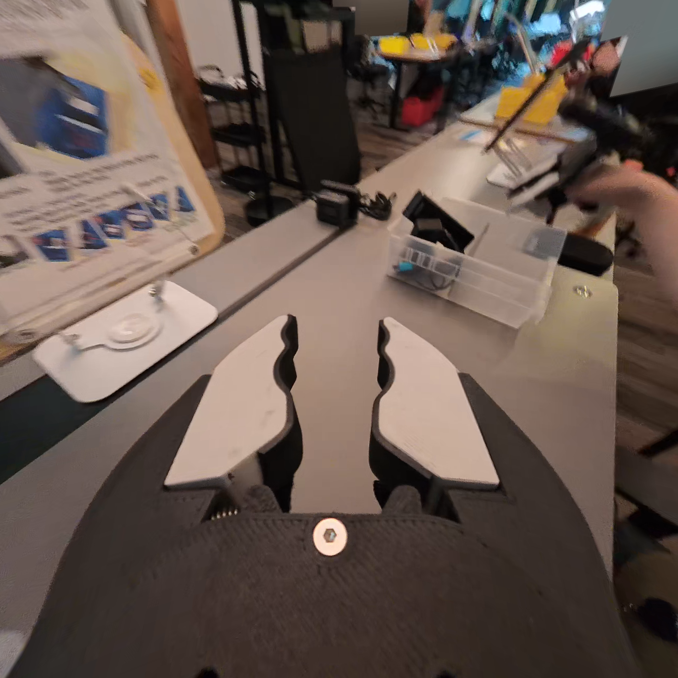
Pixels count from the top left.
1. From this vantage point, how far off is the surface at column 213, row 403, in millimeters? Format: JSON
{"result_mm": 82}
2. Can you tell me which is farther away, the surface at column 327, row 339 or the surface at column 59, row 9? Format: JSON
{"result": "surface at column 327, row 339"}
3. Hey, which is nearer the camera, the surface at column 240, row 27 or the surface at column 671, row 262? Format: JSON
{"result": "surface at column 671, row 262"}
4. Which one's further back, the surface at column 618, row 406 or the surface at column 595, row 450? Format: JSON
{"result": "surface at column 618, row 406"}
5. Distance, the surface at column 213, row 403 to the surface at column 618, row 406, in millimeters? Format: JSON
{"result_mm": 1716}
